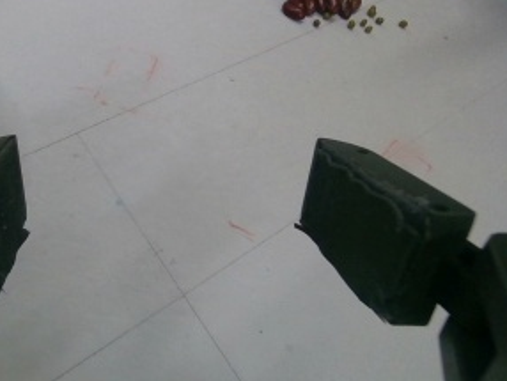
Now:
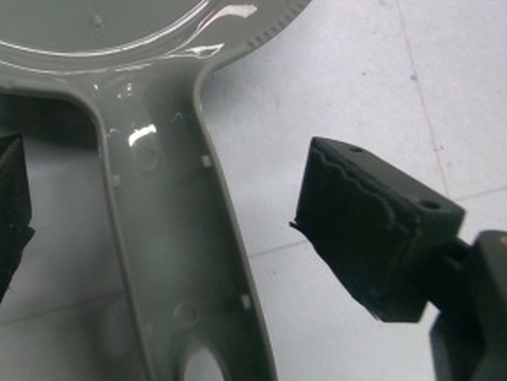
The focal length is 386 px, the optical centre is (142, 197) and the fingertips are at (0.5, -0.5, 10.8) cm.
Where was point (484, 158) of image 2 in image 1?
[204, 245]
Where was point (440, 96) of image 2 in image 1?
[147, 208]
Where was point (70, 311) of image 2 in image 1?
out of view
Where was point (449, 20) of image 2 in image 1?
[138, 149]
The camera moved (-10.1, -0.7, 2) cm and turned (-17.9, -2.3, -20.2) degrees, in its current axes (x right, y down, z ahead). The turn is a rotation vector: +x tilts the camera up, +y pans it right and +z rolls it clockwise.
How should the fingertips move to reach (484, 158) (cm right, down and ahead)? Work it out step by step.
In image 1: (204, 245)
Lens distortion: small
Without the rotation = (204, 245) rotated by (17.9, 2.3, 20.2) degrees = (221, 147)
Shift in x = 221 - 484 = -263 px
Pixels from centre = 221 - 142 = 79 px
Depth = (focal length * move right - pixels from centre * move ahead) / shift = (386 * (-10.1) - 79 * 2) / (-263) = (-3898.6 - 158) / (-263) = -4056.6 / (-263) = 15.4 cm
Right of the camera ~ 13.8 cm
Down from the camera ~ -1.6 cm
From the fingertips = (right, down, depth) - fingertips = (13.8, -1.6, 15.4) - (0.5, -0.5, 10.8) = (13.3, -1.1, 4.6) cm
Between the fingers? no
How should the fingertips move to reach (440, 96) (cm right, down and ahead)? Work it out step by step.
In image 1: (147, 208)
Lens distortion: small
Without the rotation = (147, 208) rotated by (17.9, 2.3, 20.2) degrees = (180, 91)
Shift in x = 180 - 440 = -260 px
Pixels from centre = 180 - 142 = 38 px
Depth = (focal length * move right - pixels from centre * move ahead) / shift = (386 * (-10.1) - 38 * 2) / (-260) = (-3898.6 - 76) / (-260) = -3974.6 / (-260) = 15.3 cm
Right of the camera ~ 12.0 cm
Down from the camera ~ -4.0 cm
From the fingertips = (right, down, depth) - fingertips = (12.0, -4.0, 15.3) - (0.5, -0.5, 10.8) = (11.5, -3.5, 4.5) cm
Between the fingers? no
